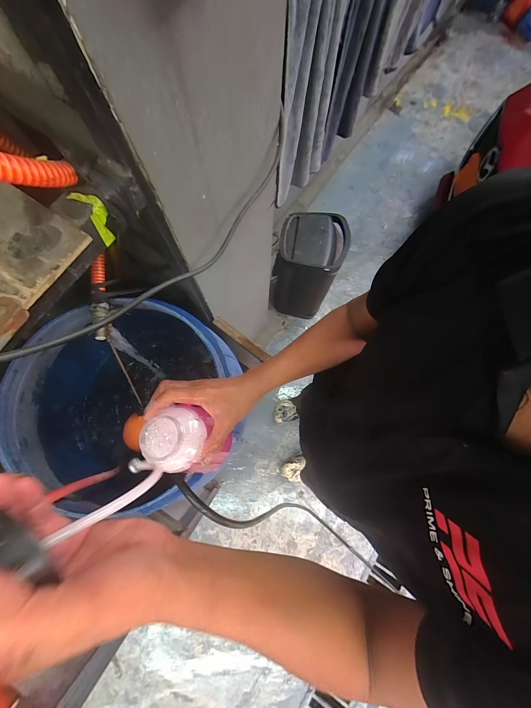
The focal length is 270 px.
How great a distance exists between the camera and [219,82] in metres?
0.33

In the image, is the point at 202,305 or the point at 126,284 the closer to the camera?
the point at 126,284

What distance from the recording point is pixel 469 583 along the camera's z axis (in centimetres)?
18.5

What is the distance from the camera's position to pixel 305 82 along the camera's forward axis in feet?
1.97

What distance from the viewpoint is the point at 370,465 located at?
11.21 inches

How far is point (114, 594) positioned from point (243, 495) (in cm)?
145.0

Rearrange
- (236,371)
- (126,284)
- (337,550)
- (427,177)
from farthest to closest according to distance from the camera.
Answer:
(427,177) → (337,550) → (236,371) → (126,284)

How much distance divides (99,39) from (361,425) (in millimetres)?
420

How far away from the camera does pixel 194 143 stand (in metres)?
0.36

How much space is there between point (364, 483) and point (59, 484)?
1.947ft

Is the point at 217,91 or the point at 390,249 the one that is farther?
the point at 390,249

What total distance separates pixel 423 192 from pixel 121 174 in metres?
2.08

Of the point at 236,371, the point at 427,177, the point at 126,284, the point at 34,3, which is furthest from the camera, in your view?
the point at 427,177

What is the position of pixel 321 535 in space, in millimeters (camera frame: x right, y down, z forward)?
(294, 958, 1405)

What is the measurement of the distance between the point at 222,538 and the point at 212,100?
164.5 cm

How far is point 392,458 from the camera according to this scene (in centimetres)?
25.2

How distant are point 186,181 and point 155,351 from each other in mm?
609

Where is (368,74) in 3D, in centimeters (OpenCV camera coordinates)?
(31.8, -86.8, 82.7)

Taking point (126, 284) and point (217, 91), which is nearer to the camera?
point (217, 91)

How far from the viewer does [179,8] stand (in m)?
0.24

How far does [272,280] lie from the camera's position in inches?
61.17

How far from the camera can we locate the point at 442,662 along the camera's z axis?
207 mm

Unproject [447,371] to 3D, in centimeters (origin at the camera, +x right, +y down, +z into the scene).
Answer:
(13.9, 1.3, 20.4)
